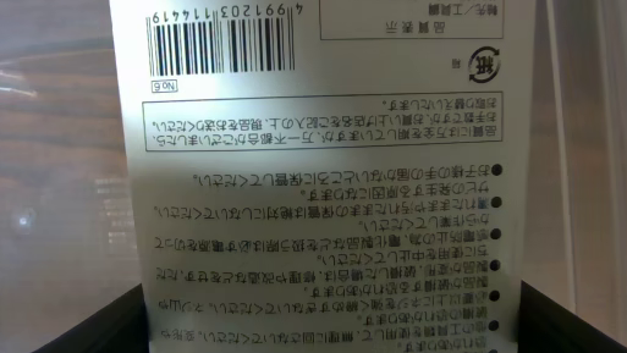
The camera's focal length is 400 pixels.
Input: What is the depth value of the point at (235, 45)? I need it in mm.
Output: 63
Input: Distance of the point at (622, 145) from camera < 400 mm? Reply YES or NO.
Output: YES
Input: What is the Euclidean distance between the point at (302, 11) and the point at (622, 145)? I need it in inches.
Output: 6.4
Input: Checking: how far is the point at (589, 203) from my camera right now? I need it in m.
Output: 0.160
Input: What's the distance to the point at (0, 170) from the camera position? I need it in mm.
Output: 204
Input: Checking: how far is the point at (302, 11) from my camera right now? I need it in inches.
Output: 2.4
